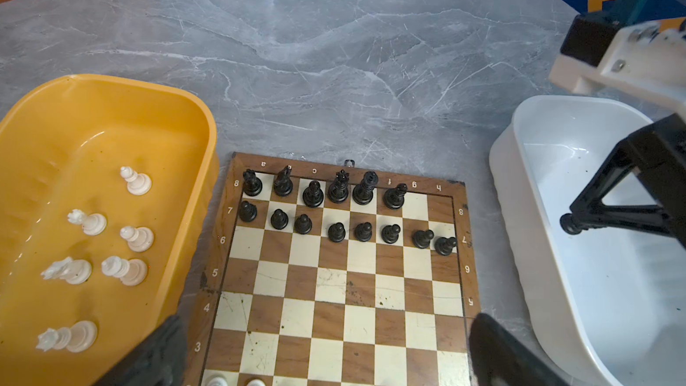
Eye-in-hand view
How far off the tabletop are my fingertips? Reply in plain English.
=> I'd estimate 17.5 cm.
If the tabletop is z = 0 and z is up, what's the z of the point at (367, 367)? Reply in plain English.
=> Its height is 1.6 cm.
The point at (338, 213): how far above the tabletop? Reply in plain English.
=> It's 1.5 cm up.
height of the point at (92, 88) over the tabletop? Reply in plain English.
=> Its height is 5.7 cm.
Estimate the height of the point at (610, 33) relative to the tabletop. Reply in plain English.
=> Its height is 16.6 cm.
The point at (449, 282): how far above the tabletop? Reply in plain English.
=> It's 1.5 cm up.
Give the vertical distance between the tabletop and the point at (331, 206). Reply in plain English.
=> It's 1.5 cm up.
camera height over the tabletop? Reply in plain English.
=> The camera is at 28.1 cm.
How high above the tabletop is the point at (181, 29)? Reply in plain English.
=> Its height is 0.0 cm.
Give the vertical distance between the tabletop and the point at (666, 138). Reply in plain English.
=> It's 16.5 cm up.
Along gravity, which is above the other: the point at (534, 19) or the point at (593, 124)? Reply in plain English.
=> It's the point at (593, 124).
